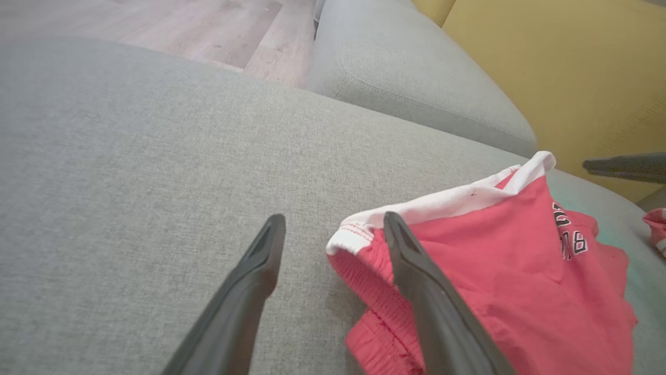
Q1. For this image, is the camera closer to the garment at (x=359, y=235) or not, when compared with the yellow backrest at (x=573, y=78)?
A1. yes

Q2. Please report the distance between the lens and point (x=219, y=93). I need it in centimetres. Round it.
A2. Looks like 25 centimetres.

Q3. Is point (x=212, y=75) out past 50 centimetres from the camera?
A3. no

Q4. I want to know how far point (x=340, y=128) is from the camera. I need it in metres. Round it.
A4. Depth: 0.27 metres.

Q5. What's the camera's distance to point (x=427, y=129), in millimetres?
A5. Close to 342 millimetres.

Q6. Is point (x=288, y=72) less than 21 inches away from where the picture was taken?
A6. no

